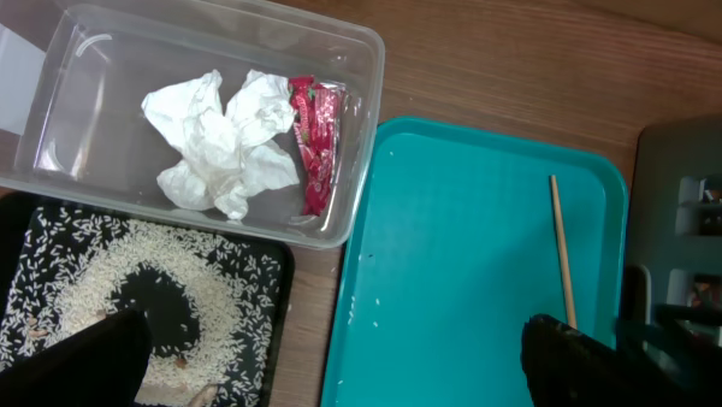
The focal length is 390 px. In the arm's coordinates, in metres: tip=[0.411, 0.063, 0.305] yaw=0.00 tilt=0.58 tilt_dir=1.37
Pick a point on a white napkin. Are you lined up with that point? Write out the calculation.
White napkin: at (236, 165)
Going straight down, the gripper lands at: (297, 259)
Offset right in the picture ≈ -0.059 m
Offset up in the picture ≈ 0.088 m
Picture right, in the arm's axes = (cos(yaw), sin(yaw)) = (cos(0.00), sin(0.00)) = (1.000, 0.000)
Picture up, in the arm's axes = (-sin(yaw), cos(yaw)) = (0.000, 1.000)
Move = offset right * picture right + offset up * picture up = -0.059 * (1.000, 0.000) + 0.088 * (0.000, 1.000) = (-0.059, 0.088) m
Goal = tip + move = (0.411, 0.063) + (-0.059, 0.088) = (0.352, 0.151) m
Distance to move = sqrt((-0.059)^2 + 0.088^2) = 0.106 m
Lined up (within 0.02 m)? 0.106 >= 0.02, so no
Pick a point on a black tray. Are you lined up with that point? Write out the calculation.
Black tray: at (9, 216)
Going straight down, the gripper lands at: (297, 259)
Offset right in the picture ≈ -0.272 m
Offset up in the picture ≈ 0.039 m
Picture right, in the arm's axes = (cos(yaw), sin(yaw)) = (cos(0.00), sin(0.00)) = (1.000, 0.000)
Picture up, in the arm's axes = (-sin(yaw), cos(yaw)) = (0.000, 1.000)
Move = offset right * picture right + offset up * picture up = -0.272 * (1.000, 0.000) + 0.039 * (0.000, 1.000) = (-0.272, 0.039) m
Goal = tip + move = (0.411, 0.063) + (-0.272, 0.039) = (0.139, 0.102) m
Distance to move = sqrt((-0.272)^2 + 0.039^2) = 0.275 m
Lined up (within 0.02 m)? 0.275 >= 0.02, so no
